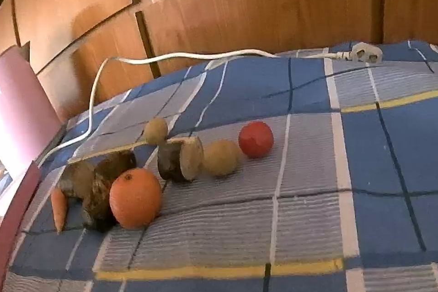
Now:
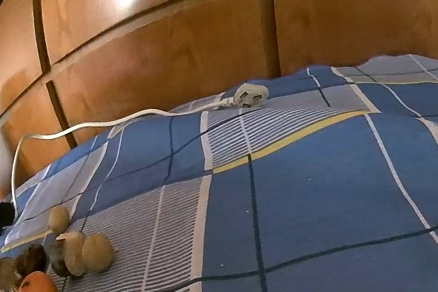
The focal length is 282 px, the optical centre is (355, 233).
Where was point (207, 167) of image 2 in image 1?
[334, 105]
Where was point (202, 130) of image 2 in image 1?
[327, 73]
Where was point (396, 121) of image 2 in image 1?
out of view
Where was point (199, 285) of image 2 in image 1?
[349, 194]
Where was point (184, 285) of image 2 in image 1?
[330, 192]
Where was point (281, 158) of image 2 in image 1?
[409, 111]
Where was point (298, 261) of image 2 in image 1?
[437, 191]
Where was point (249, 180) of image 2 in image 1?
[380, 123]
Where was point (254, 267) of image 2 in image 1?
[399, 190]
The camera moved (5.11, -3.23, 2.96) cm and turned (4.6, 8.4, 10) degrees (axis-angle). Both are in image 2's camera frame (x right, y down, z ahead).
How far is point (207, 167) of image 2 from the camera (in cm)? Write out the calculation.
Same point in image 1: (334, 105)
Lens distortion: too large to triangulate
Depth ≈ 20.5 cm
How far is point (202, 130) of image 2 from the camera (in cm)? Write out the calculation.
Same point in image 1: (327, 73)
Lens distortion: too large to triangulate
Depth ≈ 21.5 cm
